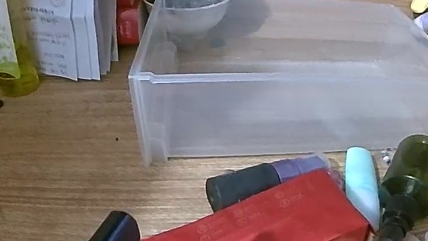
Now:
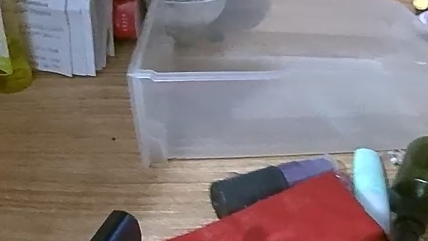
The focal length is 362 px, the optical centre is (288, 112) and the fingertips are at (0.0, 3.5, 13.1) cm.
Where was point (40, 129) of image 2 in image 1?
[46, 131]
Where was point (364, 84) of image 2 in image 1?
[361, 87]
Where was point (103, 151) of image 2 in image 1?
[107, 151]
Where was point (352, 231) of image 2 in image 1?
[341, 225]
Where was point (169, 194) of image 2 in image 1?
[169, 191]
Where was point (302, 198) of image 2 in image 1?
[293, 194]
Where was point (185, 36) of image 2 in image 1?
[186, 42]
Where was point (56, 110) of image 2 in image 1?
[62, 113]
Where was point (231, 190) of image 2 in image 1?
[225, 186]
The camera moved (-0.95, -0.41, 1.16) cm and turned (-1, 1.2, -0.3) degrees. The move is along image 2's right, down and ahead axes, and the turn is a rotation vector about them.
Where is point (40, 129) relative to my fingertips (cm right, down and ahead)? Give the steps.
Match in image 1: (46, 131)
Lens distortion: too large to triangulate
Estimated depth ≈ 24.5 cm
Right of the camera ≈ -20.4 cm
Down from the camera ≈ 1.4 cm
Offset = (right, down, depth) - fingertips = (-20.4, 1.4, 24.5) - (0.0, 3.5, 13.1) = (-20.4, -2.1, 11.4) cm
Between the fingers? no
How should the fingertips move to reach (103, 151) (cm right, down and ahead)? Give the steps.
Match in image 1: (107, 151)
Lens distortion: too large to triangulate
Estimated depth ≈ 24.1 cm
Right of the camera ≈ -13.7 cm
Down from the camera ≈ 2.9 cm
Offset = (right, down, depth) - fingertips = (-13.7, 2.9, 24.1) - (0.0, 3.5, 13.1) = (-13.7, -0.6, 11.0) cm
Between the fingers? no
